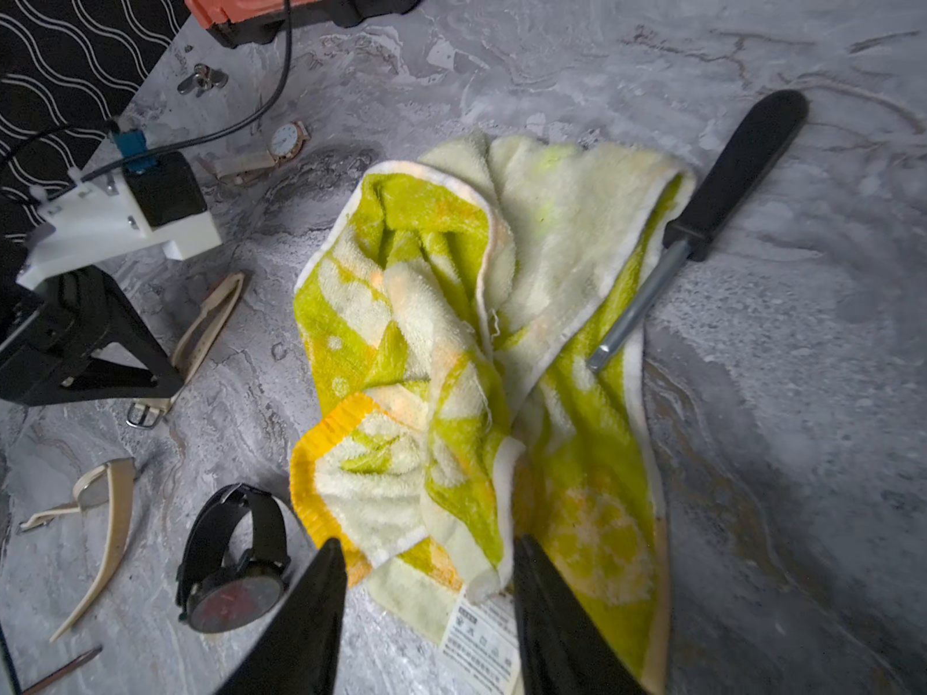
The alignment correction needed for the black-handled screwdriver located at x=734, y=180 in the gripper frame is 13 centimetres to the right and 7 centimetres up.
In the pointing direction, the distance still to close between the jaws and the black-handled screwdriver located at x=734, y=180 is 12 centimetres.
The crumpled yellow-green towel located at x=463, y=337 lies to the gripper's right.
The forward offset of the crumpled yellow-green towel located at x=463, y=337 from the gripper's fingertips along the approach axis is 9 centimetres.
